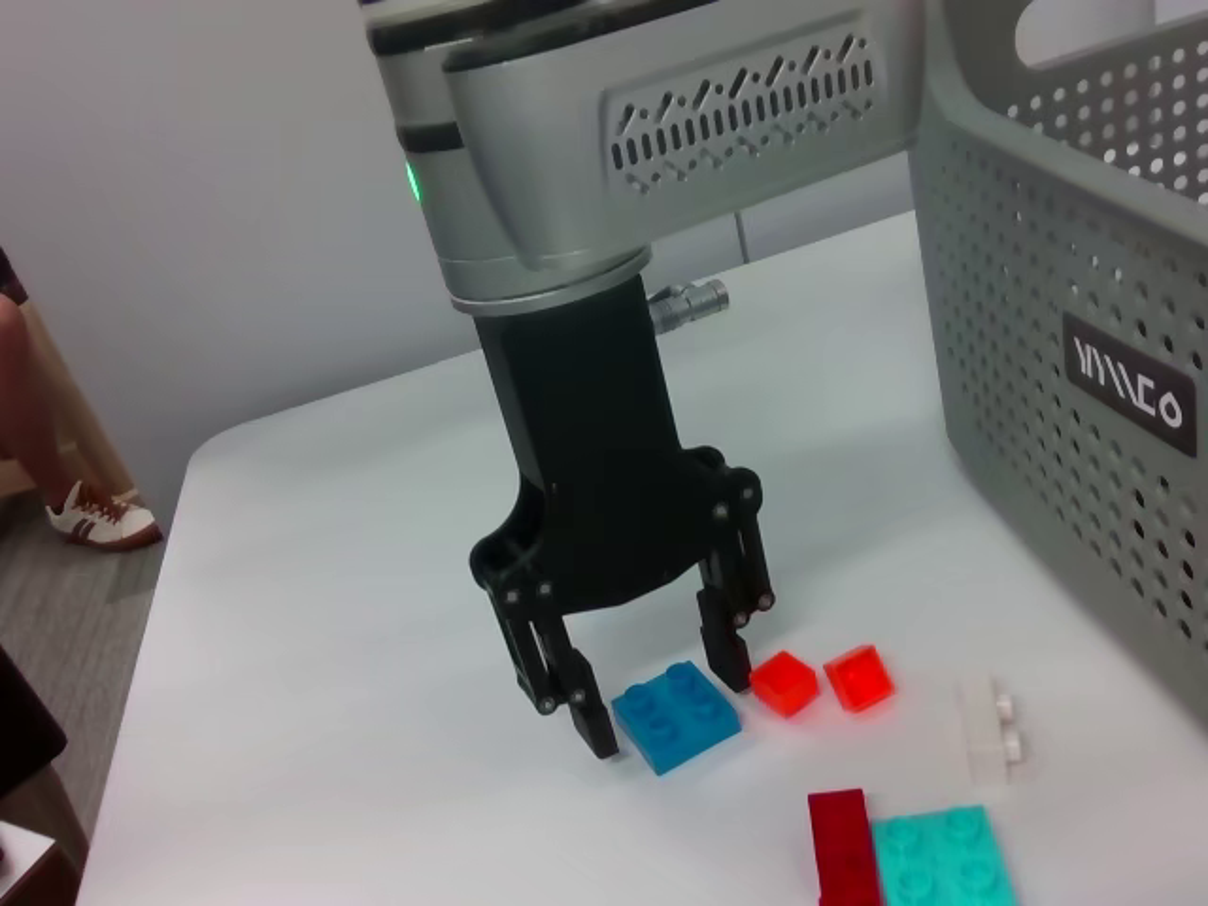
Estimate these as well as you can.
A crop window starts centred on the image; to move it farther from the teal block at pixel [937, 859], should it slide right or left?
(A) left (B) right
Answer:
A
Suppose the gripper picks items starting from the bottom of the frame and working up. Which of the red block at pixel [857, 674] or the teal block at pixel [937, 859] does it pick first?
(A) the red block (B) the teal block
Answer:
B
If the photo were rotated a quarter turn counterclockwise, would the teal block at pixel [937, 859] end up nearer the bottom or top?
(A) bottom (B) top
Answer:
B
